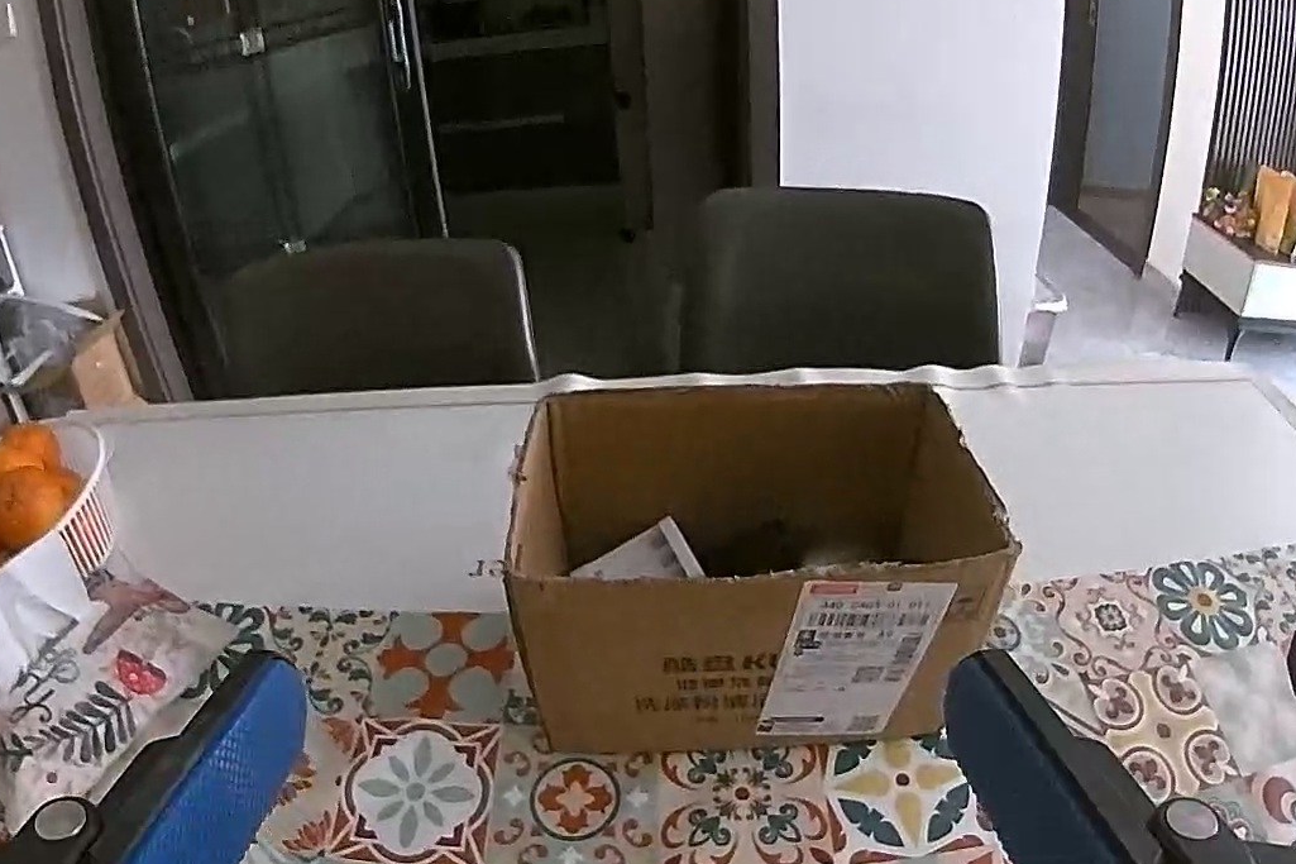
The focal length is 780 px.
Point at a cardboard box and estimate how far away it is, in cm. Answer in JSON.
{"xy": [672, 663], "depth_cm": 36.6}
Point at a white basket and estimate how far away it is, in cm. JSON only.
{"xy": [89, 521], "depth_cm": 54.6}
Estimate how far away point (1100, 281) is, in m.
2.601
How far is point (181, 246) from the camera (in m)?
1.654
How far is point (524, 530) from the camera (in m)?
0.382
